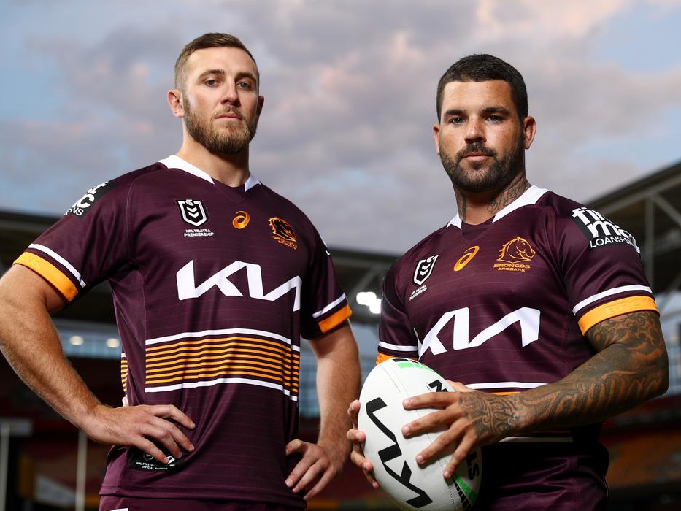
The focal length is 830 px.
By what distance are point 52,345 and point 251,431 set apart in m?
0.89

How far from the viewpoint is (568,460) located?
3324mm

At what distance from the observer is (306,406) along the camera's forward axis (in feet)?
119

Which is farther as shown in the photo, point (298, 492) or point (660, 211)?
point (660, 211)

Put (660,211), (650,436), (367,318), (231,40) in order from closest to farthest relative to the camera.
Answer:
1. (231,40)
2. (660,211)
3. (367,318)
4. (650,436)

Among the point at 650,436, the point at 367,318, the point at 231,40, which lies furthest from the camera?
the point at 650,436

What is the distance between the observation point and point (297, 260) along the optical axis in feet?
12.8

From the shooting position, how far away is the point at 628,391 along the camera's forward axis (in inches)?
120

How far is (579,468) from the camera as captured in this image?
10.9 ft

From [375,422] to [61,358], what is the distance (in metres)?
1.29

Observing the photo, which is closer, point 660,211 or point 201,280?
point 201,280

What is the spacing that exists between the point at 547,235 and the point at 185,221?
159 cm

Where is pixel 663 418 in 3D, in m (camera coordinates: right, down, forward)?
(12.70, 6.42, 32.56)

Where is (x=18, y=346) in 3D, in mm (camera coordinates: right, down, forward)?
(-1272, 359, 3259)

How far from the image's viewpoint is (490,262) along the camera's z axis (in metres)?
3.61

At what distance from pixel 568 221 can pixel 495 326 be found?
1.77 ft

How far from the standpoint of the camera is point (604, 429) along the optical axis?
35.4 meters

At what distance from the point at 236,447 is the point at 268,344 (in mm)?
462

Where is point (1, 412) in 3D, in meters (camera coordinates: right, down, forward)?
(-12.31, 5.72, 29.98)

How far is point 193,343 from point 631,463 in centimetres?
3255

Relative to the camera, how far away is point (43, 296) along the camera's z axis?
3.40 m

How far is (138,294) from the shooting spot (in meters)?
3.62

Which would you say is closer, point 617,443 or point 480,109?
point 480,109
